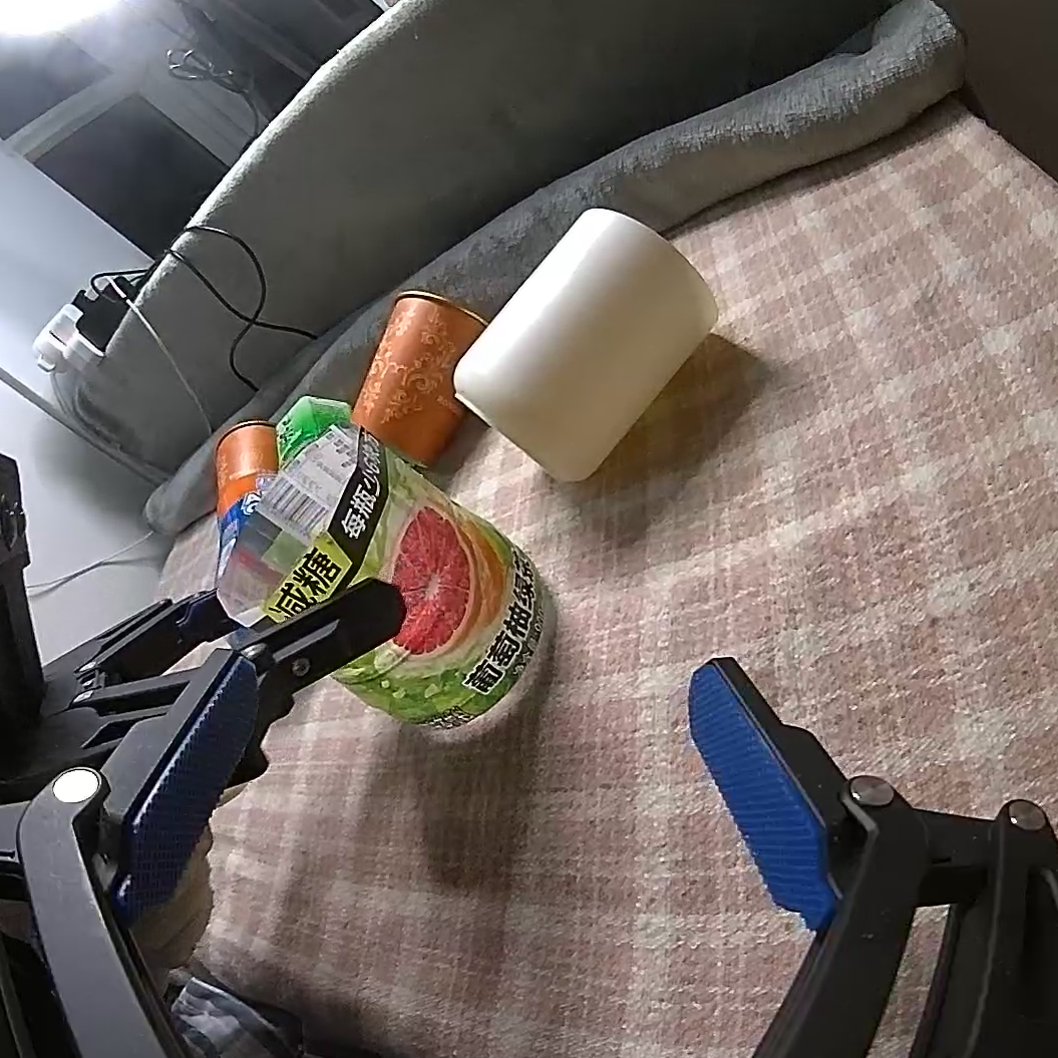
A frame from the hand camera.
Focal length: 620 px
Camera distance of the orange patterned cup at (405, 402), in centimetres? About 32.5 centimetres
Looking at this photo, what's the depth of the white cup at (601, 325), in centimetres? About 21.5 centimetres
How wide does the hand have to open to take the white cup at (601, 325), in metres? About 0.068 metres
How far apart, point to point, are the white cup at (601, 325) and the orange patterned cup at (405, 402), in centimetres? About 13.7 centimetres
